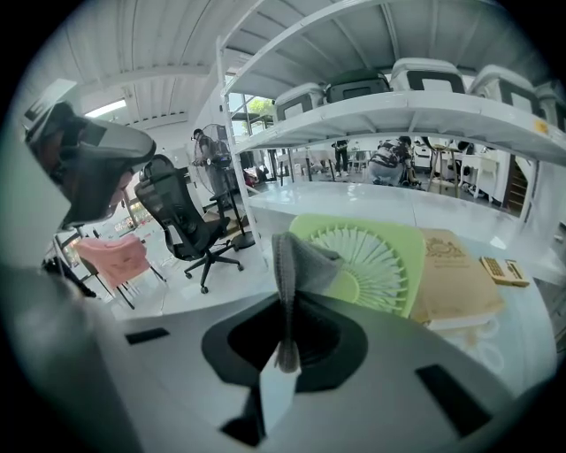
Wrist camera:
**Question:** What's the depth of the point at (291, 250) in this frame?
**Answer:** ~9.7 centimetres.

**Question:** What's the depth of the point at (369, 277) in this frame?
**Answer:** ~9.9 centimetres.

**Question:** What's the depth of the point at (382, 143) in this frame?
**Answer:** ~173.2 centimetres.

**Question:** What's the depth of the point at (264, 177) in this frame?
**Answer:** ~428.5 centimetres.

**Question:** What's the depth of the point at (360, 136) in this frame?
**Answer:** ~75.9 centimetres.

